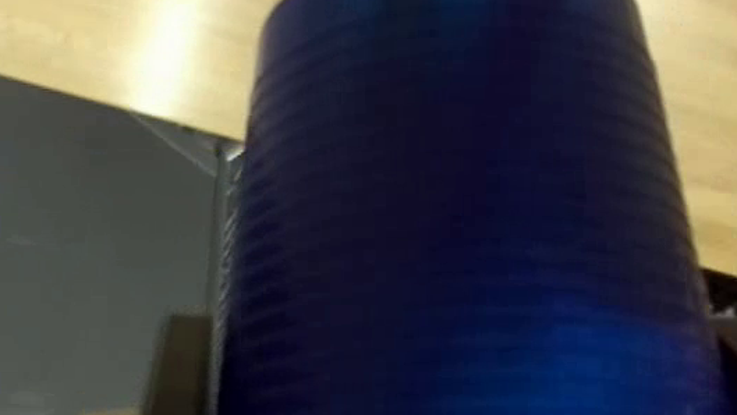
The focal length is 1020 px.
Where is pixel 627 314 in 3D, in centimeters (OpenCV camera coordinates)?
(3.2, 1.3, 13.1)

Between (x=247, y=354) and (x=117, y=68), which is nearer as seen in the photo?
(x=247, y=354)

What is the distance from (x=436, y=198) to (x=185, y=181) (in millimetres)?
1692

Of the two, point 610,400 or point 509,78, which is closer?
point 610,400

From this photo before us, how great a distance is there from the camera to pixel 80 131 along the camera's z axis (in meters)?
1.59

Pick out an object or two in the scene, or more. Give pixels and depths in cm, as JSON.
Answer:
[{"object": "ribbed cup", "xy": [472, 223], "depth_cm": 13.1}]

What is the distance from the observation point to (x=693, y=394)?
0.434 ft

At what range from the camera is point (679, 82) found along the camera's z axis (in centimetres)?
41.2

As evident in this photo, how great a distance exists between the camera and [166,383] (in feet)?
0.43

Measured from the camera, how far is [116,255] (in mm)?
1588

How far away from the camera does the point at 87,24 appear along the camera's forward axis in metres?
0.38

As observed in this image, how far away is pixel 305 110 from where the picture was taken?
0.15 m

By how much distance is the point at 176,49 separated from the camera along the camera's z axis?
398mm

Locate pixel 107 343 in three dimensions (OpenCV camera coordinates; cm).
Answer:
(-40.0, 20.9, 153.0)

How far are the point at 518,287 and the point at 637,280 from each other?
0.71 inches

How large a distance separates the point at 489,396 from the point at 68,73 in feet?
1.10

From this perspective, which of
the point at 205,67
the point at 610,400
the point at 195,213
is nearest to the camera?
the point at 610,400

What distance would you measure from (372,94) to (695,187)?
15.01 inches
